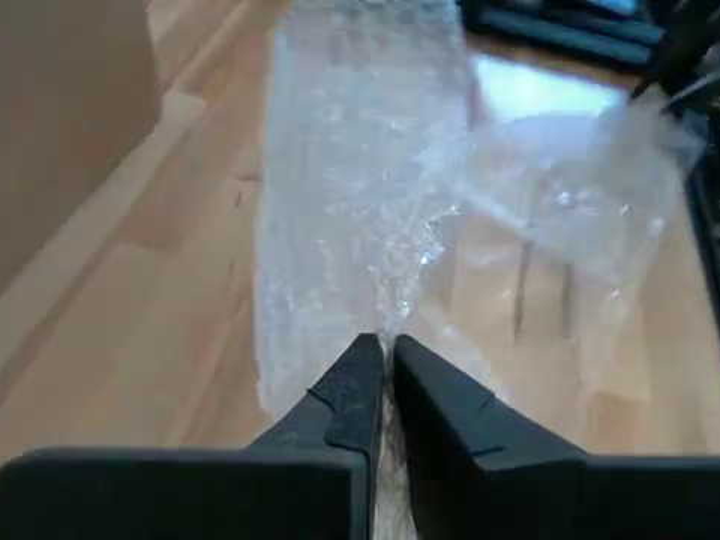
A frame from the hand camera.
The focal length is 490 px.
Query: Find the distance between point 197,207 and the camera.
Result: 33.9 centimeters
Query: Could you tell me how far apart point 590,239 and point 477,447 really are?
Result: 36.9 centimeters
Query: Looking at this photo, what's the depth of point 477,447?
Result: 6.1 centimeters
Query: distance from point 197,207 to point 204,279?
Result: 6.2 centimeters
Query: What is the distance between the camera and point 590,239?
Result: 38.9 centimeters
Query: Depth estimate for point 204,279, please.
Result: 30.7 centimeters
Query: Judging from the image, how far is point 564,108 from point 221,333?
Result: 39.0 centimeters
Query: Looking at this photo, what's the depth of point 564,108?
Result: 47.9 centimeters
